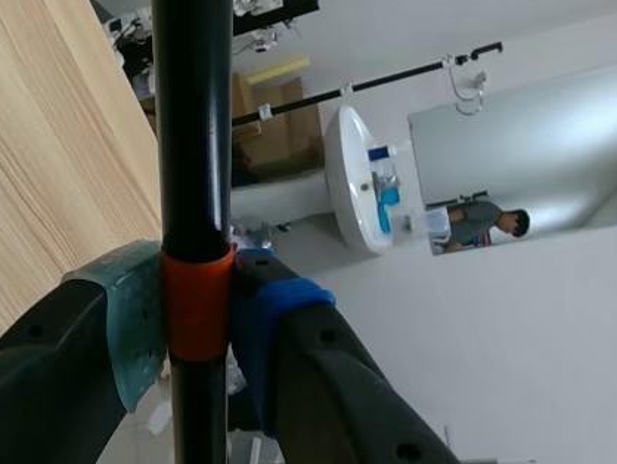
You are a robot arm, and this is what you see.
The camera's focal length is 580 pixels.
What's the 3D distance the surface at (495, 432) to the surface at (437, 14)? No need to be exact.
6 feet.
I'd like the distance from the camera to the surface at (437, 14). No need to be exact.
8 feet.
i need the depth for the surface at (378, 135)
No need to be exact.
9 feet.
